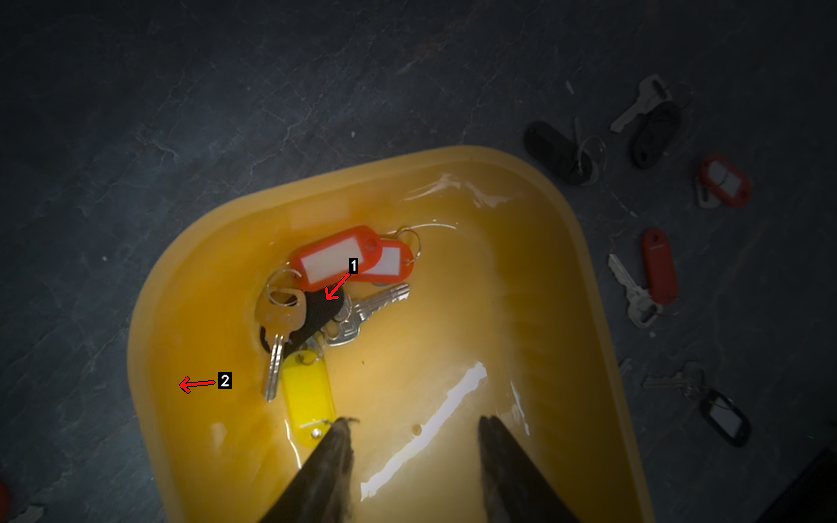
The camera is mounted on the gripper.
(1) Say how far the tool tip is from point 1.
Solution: Close to 8.3 centimeters.
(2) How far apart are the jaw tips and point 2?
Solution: Distance is 8.3 centimeters.
